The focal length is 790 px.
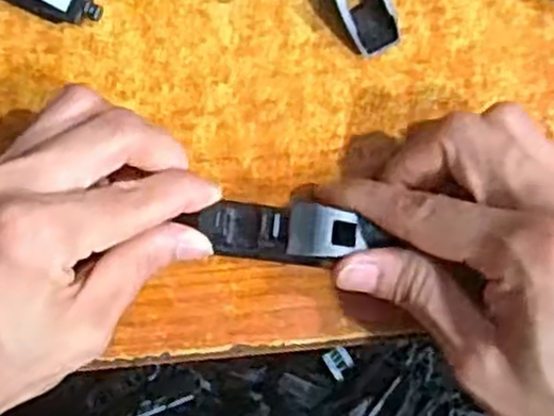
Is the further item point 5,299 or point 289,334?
point 289,334

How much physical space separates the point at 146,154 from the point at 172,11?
72 millimetres

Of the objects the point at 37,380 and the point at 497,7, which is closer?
the point at 37,380

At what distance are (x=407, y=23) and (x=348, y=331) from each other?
4.50 inches

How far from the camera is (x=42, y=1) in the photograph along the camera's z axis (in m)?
0.278

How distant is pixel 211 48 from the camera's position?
293 millimetres

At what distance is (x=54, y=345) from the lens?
0.232m

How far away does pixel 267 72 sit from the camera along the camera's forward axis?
29.4cm

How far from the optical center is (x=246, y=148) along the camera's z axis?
0.292m

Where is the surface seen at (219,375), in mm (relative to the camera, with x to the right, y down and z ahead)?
(-49, 140, 676)

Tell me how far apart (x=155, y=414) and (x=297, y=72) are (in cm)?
42.8

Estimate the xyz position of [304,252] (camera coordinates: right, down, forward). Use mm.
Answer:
(9, 15, 267)

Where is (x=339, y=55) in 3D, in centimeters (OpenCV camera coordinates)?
(2.3, -5.7, 29.7)

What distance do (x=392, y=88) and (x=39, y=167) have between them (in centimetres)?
13.5

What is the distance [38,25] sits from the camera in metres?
0.289

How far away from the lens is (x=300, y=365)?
0.685 metres

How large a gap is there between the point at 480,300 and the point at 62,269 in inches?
4.98

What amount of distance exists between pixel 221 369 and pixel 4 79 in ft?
1.433

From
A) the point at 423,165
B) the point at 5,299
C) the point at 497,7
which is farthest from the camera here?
the point at 497,7

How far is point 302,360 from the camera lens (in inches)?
27.00

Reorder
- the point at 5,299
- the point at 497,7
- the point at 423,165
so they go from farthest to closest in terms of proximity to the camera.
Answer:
1. the point at 497,7
2. the point at 423,165
3. the point at 5,299

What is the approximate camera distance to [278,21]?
29.6 centimetres

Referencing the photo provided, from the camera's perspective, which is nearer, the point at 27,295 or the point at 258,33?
the point at 27,295
